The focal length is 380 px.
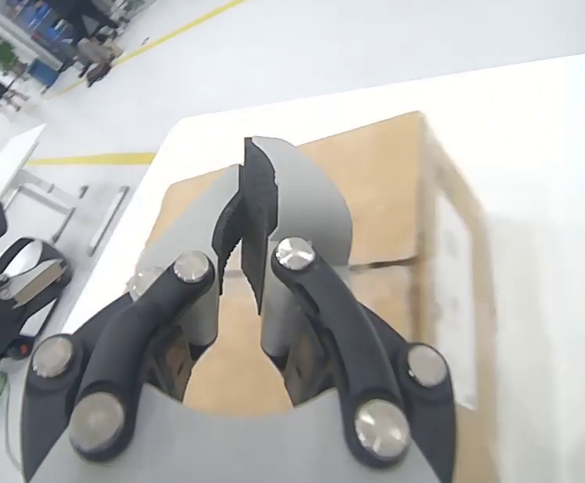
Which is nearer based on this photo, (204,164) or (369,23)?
(204,164)

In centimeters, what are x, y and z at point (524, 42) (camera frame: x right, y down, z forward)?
(71.5, -59.8, 109.1)

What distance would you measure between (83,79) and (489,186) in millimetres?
5030

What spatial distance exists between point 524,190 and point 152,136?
2.32 metres

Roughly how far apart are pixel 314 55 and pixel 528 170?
1.52 metres

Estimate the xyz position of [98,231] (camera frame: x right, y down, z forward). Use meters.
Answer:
(-1.155, -0.051, 2.192)

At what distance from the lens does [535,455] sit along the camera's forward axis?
0.30 meters

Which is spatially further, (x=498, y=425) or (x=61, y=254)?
(x=61, y=254)

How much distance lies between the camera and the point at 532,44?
1.07m

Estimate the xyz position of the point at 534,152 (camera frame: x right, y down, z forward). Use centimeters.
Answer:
(23.5, -8.6, 37.1)

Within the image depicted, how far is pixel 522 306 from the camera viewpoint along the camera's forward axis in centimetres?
33.9

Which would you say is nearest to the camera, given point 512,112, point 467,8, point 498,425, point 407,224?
point 407,224

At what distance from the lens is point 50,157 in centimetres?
349.2

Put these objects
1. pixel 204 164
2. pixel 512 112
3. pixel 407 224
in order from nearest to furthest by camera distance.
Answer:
1. pixel 407 224
2. pixel 512 112
3. pixel 204 164

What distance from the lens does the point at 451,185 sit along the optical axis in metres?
0.31

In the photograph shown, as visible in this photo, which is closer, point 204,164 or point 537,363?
point 537,363

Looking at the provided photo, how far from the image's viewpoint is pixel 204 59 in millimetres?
2347

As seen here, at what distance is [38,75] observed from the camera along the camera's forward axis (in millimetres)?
5052

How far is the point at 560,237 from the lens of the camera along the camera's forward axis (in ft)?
1.11

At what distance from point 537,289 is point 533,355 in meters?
0.05

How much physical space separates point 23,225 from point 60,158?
2.232ft

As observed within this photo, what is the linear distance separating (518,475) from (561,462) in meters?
0.03

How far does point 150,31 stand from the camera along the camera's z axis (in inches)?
132.59
